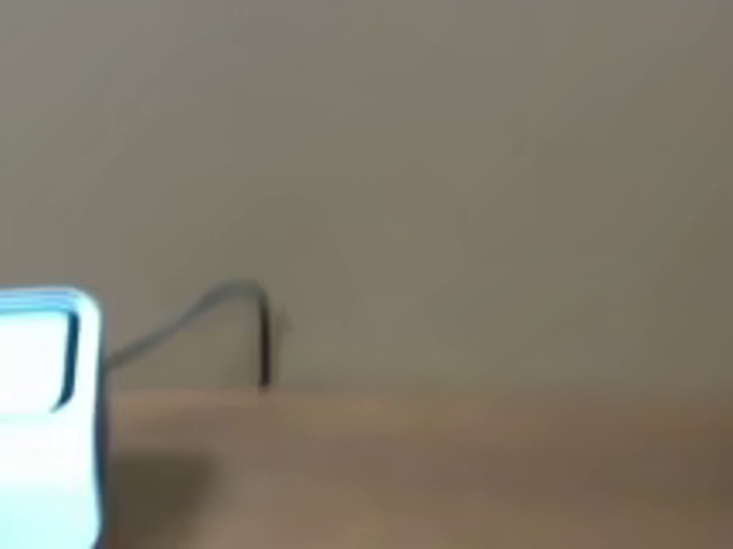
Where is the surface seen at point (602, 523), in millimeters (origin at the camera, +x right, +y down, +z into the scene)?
(107, 113, 489)

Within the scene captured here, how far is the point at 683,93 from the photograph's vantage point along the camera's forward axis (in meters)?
0.56

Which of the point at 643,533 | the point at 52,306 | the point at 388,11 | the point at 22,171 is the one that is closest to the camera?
the point at 643,533

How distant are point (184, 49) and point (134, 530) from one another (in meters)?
0.25

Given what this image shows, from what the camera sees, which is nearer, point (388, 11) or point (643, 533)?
point (643, 533)

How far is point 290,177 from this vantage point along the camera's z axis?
601 millimetres

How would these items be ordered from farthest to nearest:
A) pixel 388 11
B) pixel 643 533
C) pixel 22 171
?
pixel 22 171
pixel 388 11
pixel 643 533

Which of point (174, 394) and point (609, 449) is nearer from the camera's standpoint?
point (609, 449)

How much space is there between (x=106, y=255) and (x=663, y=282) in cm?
31.0

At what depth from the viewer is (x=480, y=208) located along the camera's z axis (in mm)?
595

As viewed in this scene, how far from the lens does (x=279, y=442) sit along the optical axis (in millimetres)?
579

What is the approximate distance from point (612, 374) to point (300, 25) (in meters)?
0.26

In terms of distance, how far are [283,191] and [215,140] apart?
0.04 metres

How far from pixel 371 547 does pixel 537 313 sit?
0.19 meters

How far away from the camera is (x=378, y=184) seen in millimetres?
597

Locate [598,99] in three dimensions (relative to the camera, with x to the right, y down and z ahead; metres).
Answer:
(0.118, -0.087, 0.568)

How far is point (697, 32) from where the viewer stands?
552 mm

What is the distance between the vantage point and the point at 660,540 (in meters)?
0.47

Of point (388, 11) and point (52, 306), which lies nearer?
point (52, 306)

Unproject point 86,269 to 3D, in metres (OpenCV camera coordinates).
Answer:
(-0.159, -0.002, 0.634)

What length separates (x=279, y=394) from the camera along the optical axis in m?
0.64

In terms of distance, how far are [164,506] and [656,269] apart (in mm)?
288

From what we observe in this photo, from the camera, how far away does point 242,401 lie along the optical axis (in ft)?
2.06
